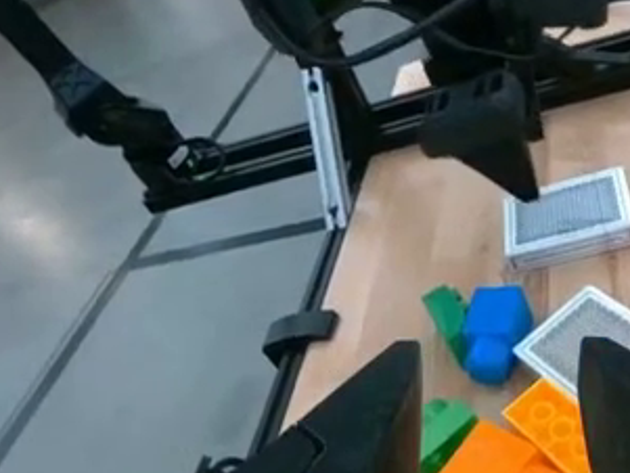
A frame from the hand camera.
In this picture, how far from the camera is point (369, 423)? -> 7.3 centimeters
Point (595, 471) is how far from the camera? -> 8.9 centimeters
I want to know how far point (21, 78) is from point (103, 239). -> 316.2 centimeters
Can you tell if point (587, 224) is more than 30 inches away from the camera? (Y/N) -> N
